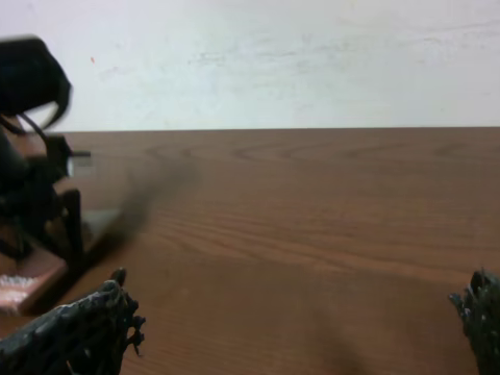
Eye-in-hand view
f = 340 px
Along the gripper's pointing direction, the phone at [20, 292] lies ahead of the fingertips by 0.18 meters.
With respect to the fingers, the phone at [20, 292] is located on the left.
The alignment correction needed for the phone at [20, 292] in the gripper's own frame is 0.26 meters to the left and 0.16 meters down.
